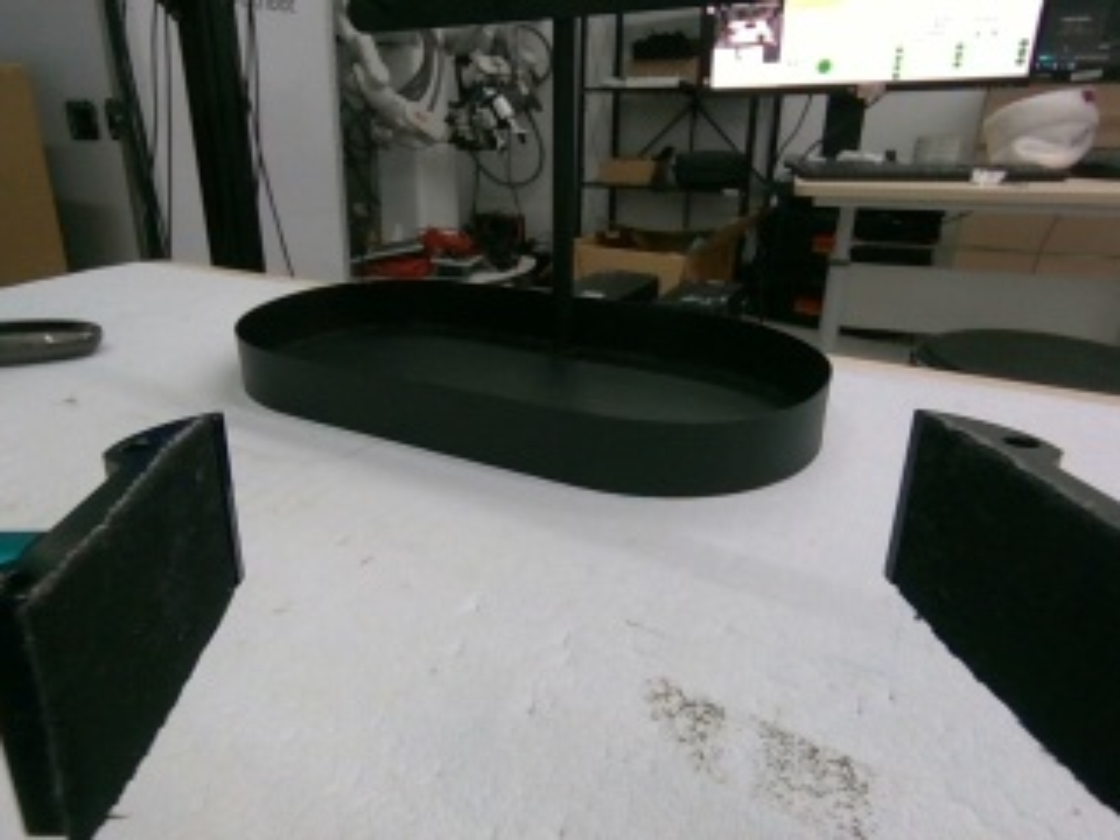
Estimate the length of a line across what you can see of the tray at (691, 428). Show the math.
Physical size: about 25.4 cm
Opposite edges: (240, 350), (820, 422)
Apparent size = sqrt((820 - 240)^2 + (422 - 350)^2) = 584 px
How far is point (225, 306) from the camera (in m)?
0.557
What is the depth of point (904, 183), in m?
1.287
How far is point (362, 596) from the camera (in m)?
0.225
